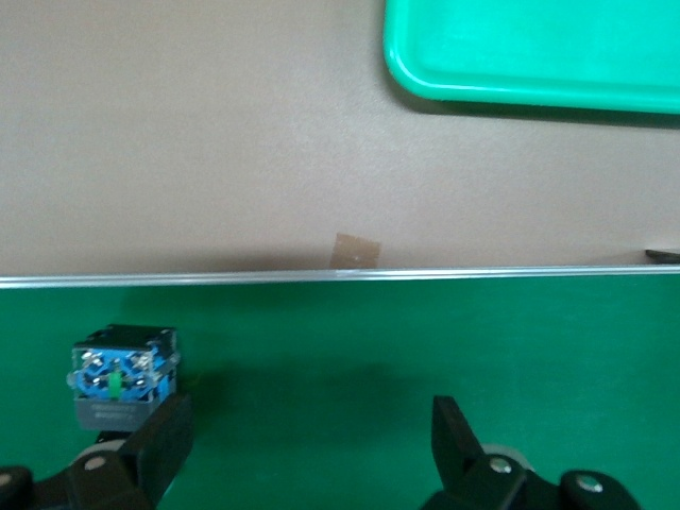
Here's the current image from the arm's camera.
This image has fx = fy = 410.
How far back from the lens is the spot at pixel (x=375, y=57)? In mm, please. Approx. 249 millimeters
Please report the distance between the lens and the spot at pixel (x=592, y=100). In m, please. Approx. 0.232 meters
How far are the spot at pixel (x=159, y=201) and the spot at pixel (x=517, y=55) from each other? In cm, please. Approx. 24.0 centimeters
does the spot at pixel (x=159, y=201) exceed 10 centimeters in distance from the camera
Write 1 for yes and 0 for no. 1
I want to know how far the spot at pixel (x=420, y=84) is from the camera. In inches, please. Approx. 9.0 inches
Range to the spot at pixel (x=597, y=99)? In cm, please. Approx. 23.1 centimeters
